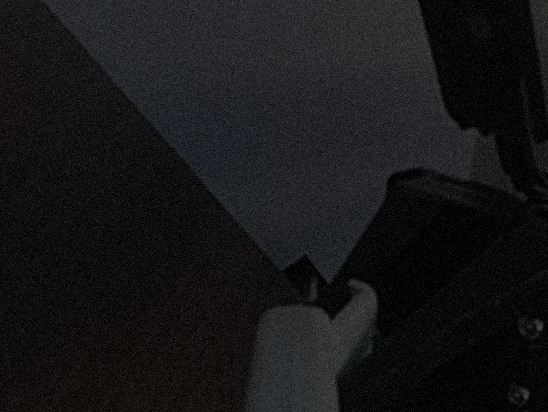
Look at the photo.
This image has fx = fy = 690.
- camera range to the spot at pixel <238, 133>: 69.7 cm.
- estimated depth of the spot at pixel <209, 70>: 67.9 cm.
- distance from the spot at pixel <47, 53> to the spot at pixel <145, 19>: 14.4 cm.
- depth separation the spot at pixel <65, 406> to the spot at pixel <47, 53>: 23.6 cm.
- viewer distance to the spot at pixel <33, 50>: 53.3 cm.
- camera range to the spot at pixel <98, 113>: 56.3 cm.
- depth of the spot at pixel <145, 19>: 66.8 cm.
